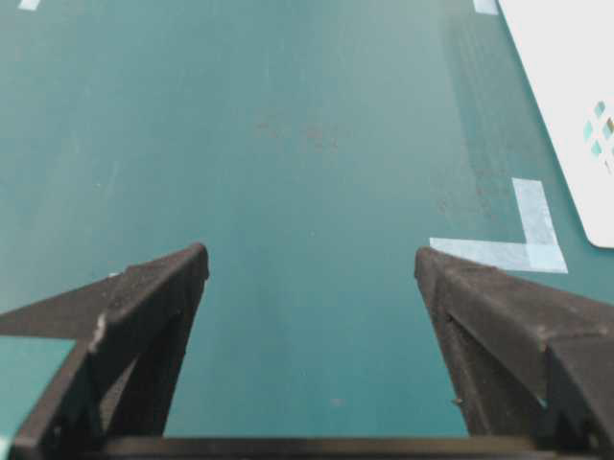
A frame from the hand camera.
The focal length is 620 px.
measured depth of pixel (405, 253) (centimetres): 32
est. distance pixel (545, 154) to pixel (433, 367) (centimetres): 17
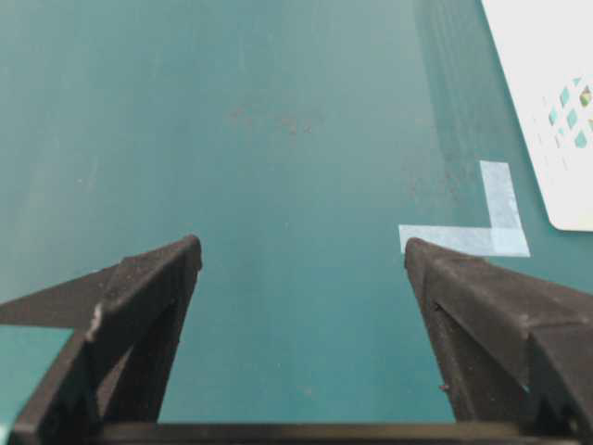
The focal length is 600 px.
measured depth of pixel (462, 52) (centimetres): 42
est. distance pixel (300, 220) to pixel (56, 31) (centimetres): 20
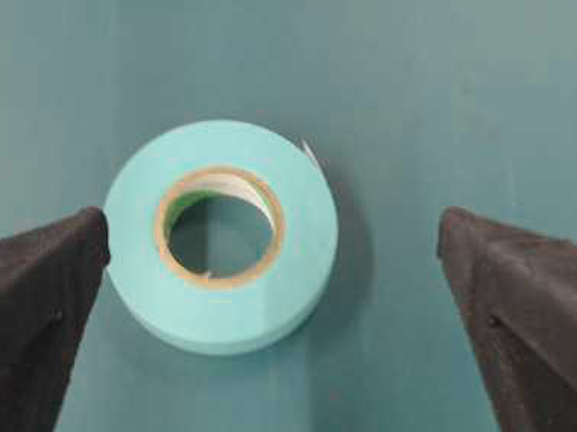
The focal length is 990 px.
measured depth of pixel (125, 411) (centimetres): 22
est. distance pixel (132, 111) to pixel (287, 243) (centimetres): 6
